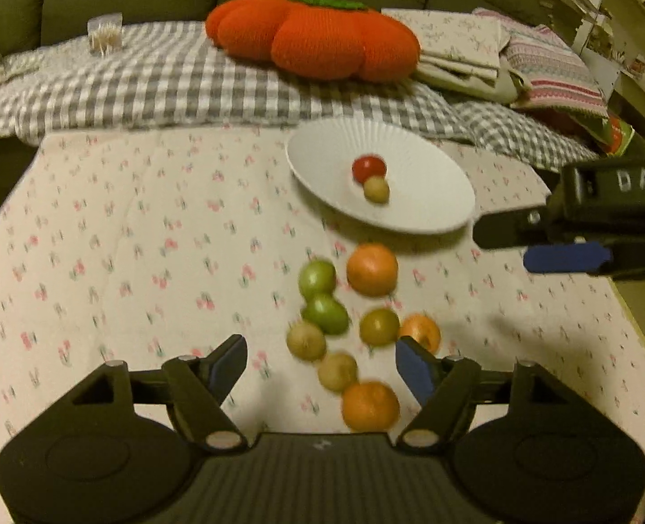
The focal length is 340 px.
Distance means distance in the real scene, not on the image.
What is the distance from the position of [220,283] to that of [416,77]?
23.46 inches

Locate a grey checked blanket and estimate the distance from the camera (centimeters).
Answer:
(169, 81), 37.1 centimeters

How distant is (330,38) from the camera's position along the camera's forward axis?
37.1cm

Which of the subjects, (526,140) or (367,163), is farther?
(526,140)

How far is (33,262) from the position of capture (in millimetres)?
220

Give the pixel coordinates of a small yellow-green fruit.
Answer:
[376, 189]

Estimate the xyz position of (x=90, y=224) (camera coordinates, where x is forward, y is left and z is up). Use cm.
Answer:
(26.2, 22.1, 3.6)

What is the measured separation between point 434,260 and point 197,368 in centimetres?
26.1

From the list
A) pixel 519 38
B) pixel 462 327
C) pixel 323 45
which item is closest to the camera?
pixel 462 327

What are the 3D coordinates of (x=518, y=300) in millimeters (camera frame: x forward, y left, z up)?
(297, -199, -39)

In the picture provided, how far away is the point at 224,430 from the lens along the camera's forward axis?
0.209 ft

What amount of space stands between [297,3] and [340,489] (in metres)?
0.565

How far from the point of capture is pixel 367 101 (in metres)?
0.452

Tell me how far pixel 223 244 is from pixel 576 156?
0.768m

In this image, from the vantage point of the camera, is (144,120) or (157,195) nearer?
(157,195)

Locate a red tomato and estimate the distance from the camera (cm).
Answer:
(368, 168), 34.2 cm

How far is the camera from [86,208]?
0.899 feet

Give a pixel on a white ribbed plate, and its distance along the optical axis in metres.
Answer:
[326, 140], 0.374 metres

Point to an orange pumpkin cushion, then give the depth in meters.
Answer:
(317, 41), 0.368 meters

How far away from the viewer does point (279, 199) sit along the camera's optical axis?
32.2cm

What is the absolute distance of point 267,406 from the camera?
19.8cm

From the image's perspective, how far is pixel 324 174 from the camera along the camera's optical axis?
1.120 ft
